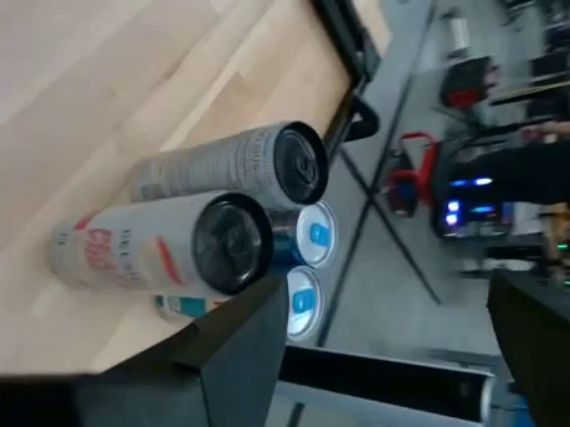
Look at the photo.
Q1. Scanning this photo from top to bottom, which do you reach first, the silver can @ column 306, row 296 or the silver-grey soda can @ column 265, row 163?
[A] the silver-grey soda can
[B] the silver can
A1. A

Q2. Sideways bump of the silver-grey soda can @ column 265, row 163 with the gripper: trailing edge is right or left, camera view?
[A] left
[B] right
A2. B

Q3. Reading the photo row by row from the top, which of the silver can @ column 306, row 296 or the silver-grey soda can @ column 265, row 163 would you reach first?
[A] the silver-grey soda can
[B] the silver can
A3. A

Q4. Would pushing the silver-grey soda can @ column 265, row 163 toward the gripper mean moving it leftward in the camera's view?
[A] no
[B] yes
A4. A

